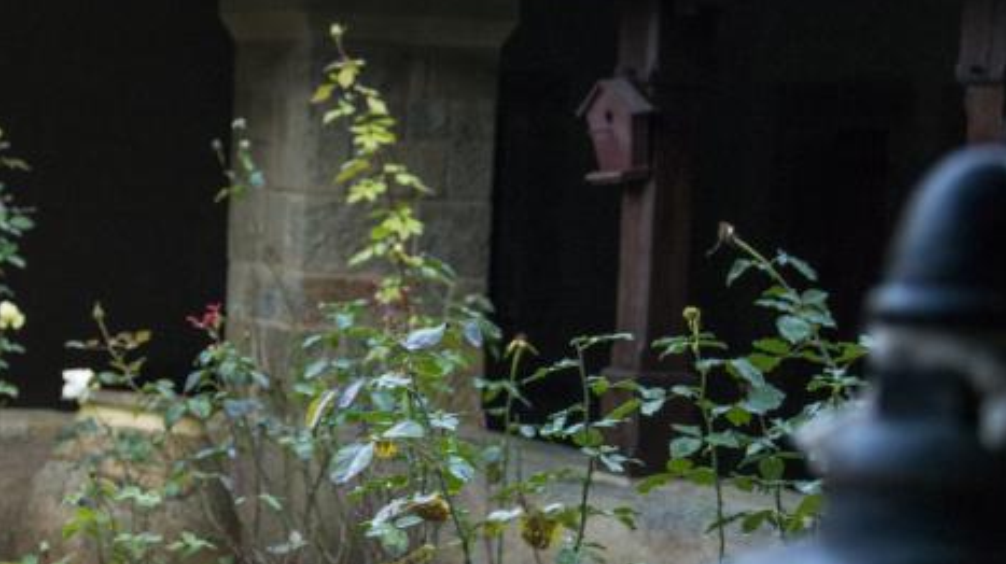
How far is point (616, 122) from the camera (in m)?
7.926
